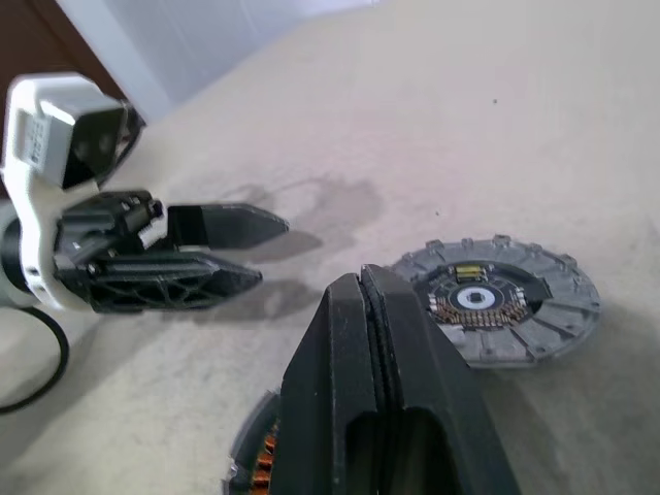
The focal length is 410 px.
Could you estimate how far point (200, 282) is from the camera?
0.598 feet

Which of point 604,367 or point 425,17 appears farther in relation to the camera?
point 425,17

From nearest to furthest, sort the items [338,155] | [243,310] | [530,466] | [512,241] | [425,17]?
1. [530,466]
2. [512,241]
3. [243,310]
4. [338,155]
5. [425,17]

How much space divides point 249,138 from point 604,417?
0.379 metres

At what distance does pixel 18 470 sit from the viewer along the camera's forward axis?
230 millimetres

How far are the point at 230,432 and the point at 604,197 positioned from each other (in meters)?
0.223

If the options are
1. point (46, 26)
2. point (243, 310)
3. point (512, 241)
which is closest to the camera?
point (512, 241)

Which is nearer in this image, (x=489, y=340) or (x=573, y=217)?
(x=489, y=340)

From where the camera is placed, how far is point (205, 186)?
394 mm

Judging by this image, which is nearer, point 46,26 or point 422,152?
point 422,152

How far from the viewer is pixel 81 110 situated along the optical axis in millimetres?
176

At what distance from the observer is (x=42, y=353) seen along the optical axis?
298 millimetres

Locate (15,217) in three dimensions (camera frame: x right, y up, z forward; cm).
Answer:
(-16.2, 1.6, 21.5)

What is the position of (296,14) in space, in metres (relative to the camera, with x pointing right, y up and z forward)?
(-0.054, 0.465, 0.811)

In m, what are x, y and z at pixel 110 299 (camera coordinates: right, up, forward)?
(-0.105, -0.025, 0.201)

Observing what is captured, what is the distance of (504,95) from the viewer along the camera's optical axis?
0.302m

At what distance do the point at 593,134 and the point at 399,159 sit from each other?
120 mm

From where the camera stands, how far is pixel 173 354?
24.8cm

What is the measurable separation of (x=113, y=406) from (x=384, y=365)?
0.227 m

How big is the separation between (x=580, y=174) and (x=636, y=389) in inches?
4.92

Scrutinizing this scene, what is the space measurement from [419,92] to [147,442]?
1.063ft

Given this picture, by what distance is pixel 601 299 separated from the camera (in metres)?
0.176

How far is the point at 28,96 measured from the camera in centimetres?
17.2
